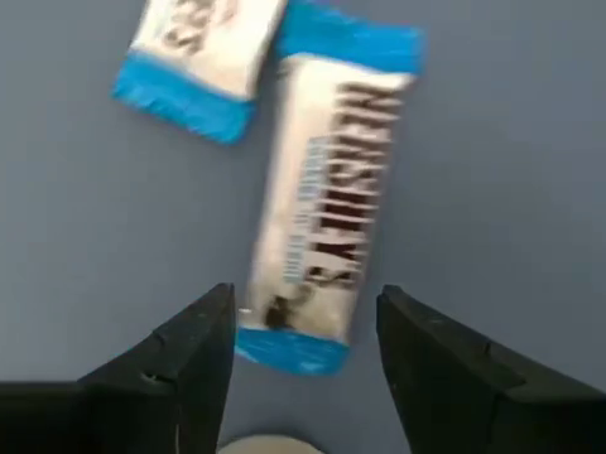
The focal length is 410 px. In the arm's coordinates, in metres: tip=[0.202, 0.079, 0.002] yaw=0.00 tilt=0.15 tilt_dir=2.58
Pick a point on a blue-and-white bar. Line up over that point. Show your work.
Blue-and-white bar: pixel (331, 227)
Where the gripper would land: (310, 298)
Offset right in the image ~ 0.004 m
Offset up in the image ~ 0.020 m
Image right, in the arm's axes = (cos(yaw), sin(yaw)) = (cos(0.00), sin(0.00)) = (1.000, 0.000)
Image up, in the arm's axes = (-sin(yaw), cos(yaw)) = (0.000, 1.000)
Move = offset right * image right + offset up * image up = 0.004 * (1.000, 0.000) + 0.020 * (0.000, 1.000) = (0.004, 0.020) m
Target = tip + move = (0.202, 0.079) + (0.004, 0.020) = (0.206, 0.099) m
Distance to move = sqrt(0.004**2 + 0.020**2) = 0.02040 m
Lined up before the move (within 0.02 m)? 0.02040 >= 0.02, so no
